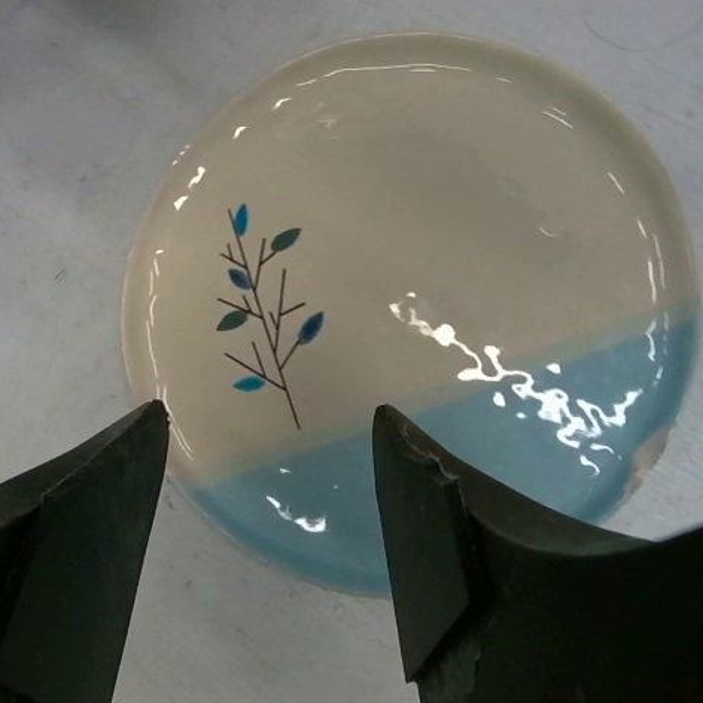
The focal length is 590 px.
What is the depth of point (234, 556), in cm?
23.2
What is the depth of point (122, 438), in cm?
11.5
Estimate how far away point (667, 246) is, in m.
0.20
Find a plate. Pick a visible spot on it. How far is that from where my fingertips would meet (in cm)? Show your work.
Where the fingertips would meet: at (267, 419), depth ≈ 14.9 cm
Plate: at (422, 225), depth ≈ 22.5 cm
Forward = object depth - fingertip depth = 22.5 - 14.9 = 7.6 cm
Right of the fingertips ≈ 5.7 cm
Down from the fingertips ≈ -6.6 cm
Distance = sqrt(forward^2 + right^2 + down^2) = sqrt(7.6^2 + 5.7^2 + (-6.6)^2) = 11.6 cm
